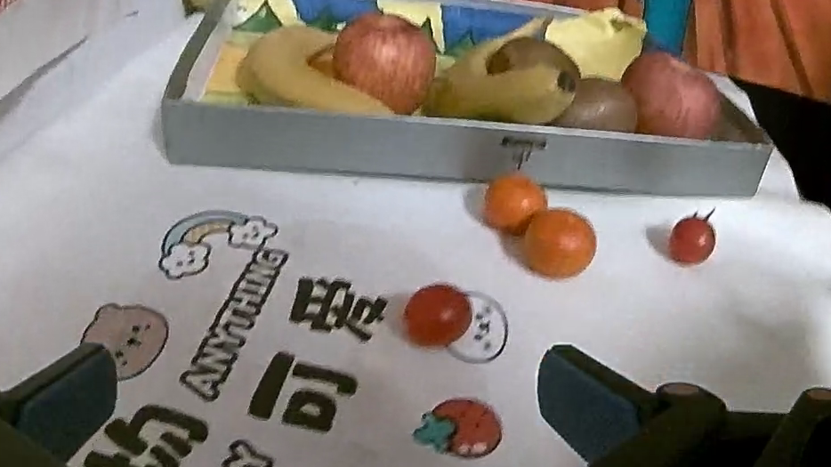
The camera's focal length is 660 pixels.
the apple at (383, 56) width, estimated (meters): 0.060
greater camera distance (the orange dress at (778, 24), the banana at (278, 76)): orange dress
